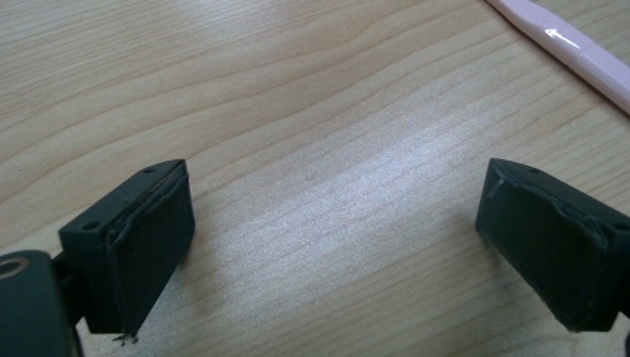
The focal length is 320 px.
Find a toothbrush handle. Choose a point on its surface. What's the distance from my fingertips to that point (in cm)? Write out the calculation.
Where the fingertips would meet: at (343, 184), depth ~ 11.2 cm
Toothbrush handle: at (571, 51), depth ~ 13.0 cm
Ahead = object depth - fingertip depth = 13.0 - 11.2 = 1.8 cm
Right of the fingertips ~ 9.4 cm
Down from the fingertips ~ -5.4 cm
Straight-line distance = sqrt(ahead**2 + right**2 + down**2) = sqrt(1.8**2 + 9.4**2 + (-5.4)**2) = 11.0 cm
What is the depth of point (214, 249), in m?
0.099
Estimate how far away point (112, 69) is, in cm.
12.6
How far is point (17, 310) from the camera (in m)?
0.048
